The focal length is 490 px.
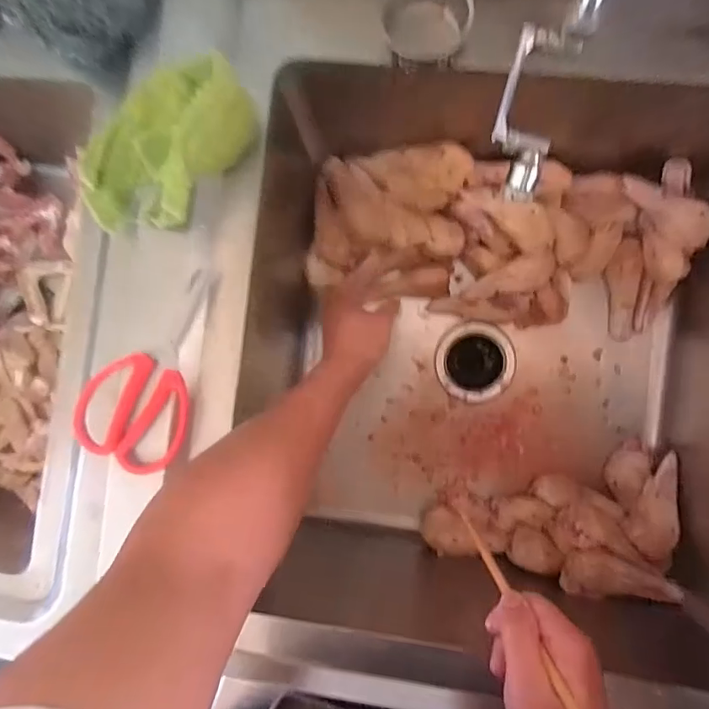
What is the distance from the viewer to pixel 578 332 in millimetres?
692

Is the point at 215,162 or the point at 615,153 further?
the point at 615,153

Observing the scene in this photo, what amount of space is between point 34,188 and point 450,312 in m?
0.658

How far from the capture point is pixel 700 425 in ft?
2.153

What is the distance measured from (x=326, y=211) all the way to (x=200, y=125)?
0.253m

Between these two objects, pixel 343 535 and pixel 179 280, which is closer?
pixel 179 280

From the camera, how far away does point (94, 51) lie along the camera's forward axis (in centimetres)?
47.0

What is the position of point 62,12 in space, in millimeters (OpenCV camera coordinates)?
(-258, -303, 435)

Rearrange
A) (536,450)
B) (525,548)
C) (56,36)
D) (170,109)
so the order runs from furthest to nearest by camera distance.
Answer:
(536,450) → (525,548) → (56,36) → (170,109)

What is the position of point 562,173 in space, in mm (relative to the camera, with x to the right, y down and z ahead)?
(249, -217, 589)

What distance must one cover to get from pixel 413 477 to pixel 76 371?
18.45 inches

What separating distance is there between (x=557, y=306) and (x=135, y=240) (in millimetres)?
520

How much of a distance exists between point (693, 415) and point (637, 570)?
23.5 cm

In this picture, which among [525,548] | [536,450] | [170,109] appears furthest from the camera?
[536,450]

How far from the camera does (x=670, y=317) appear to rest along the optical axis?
65.2 centimetres

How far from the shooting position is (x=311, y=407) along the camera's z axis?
1.335 ft

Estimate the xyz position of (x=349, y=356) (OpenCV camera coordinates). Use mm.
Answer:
(-5, 2, 446)

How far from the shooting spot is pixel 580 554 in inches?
22.80

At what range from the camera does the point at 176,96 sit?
15.62 inches

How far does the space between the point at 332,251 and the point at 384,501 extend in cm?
37.8

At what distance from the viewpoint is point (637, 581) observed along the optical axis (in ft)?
1.824

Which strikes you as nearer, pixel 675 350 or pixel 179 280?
pixel 179 280

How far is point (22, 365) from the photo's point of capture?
2.293ft
